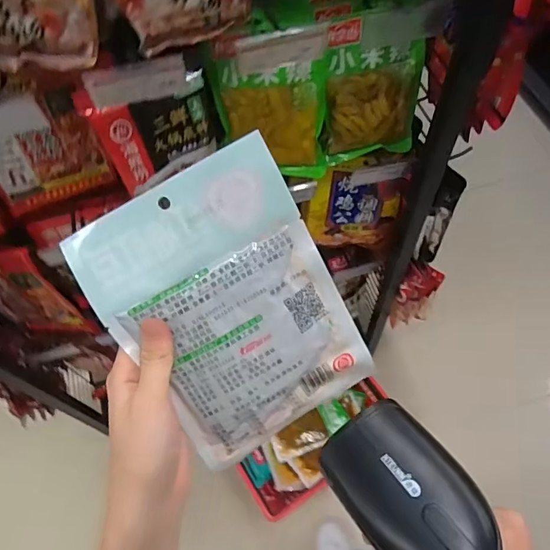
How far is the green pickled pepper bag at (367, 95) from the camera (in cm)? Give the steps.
Endpoints: (376, 12), (366, 153)
Physical size ≈ 20.4 cm
Size in the image = √((376 - 366)² + (153 - 12)²) = 141 px
Focal length ≈ 460 px
Distance from the camera = focal length · physical size / size in the image = 460 · 20.4 / 141 = 66.6 cm
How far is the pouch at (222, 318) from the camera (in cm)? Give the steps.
Endpoints: (156, 186), (292, 422)
Physical size ≈ 18.2 cm
Size in the image = √((292 - 156)² + (422 - 186)²) = 272 px
Distance from the camera = focal length · physical size / size in the image = 460 · 18.2 / 272 = 30.8 cm
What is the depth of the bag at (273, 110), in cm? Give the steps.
Endpoints: (314, 59), (314, 179)
Physical size ≈ 16.7 cm
Size in the image = 179 - 59 = 120 px
Distance from the camera = focal length · physical size / size in the image = 460 · 16.7 / 120 = 64.0 cm
